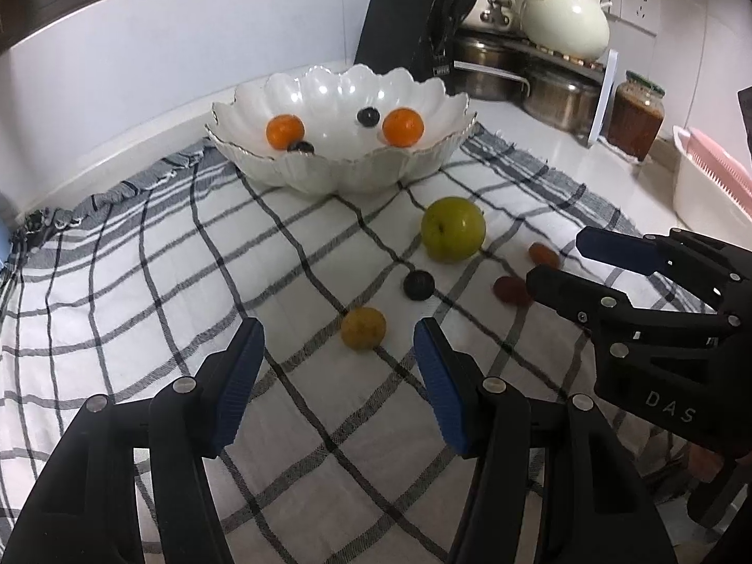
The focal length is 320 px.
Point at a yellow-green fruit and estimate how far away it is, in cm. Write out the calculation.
Position in the image: (453, 227)
Endpoints: (453, 197), (453, 262)
Size in the image = 262 - 197 = 65 px
True size ≈ 4.6 cm
Distance from the camera = focal length × true size / size in the image = 320 × 4.6 / 65 = 22.6 cm
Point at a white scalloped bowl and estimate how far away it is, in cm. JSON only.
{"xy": [361, 169], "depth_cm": 23.1}
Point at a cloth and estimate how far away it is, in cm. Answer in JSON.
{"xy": [338, 466], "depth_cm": 13.5}
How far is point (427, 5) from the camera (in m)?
0.31
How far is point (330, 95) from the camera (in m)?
0.41
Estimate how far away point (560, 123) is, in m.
0.42
